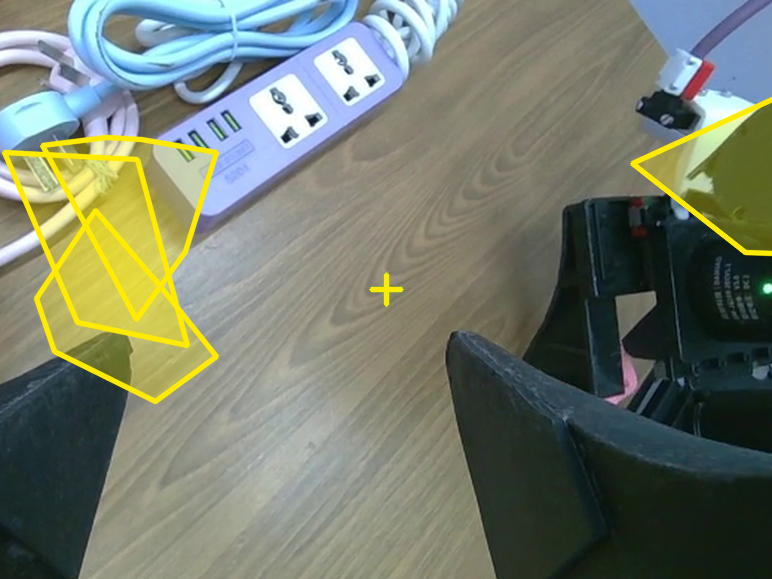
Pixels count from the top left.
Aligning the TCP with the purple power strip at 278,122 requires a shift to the left.
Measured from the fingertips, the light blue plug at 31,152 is 7 in away.
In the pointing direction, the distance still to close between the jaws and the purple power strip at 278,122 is 7 in.
